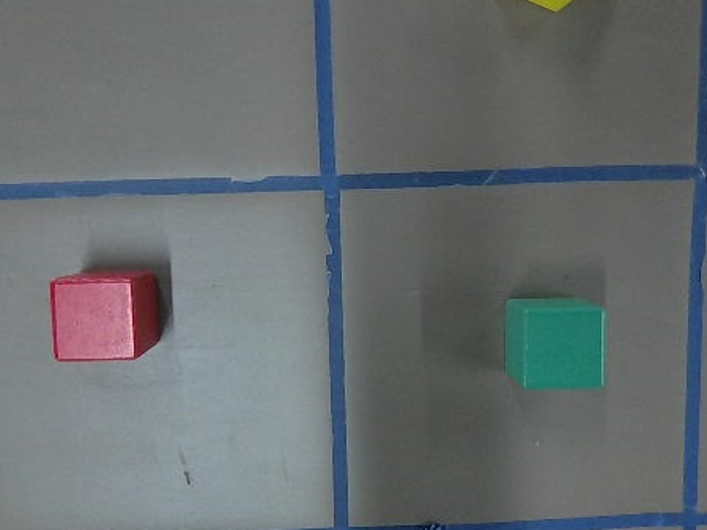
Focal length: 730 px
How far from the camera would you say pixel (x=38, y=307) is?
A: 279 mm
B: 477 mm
B

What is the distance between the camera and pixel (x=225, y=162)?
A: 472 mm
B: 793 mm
A

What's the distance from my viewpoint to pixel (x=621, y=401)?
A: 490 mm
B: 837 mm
A

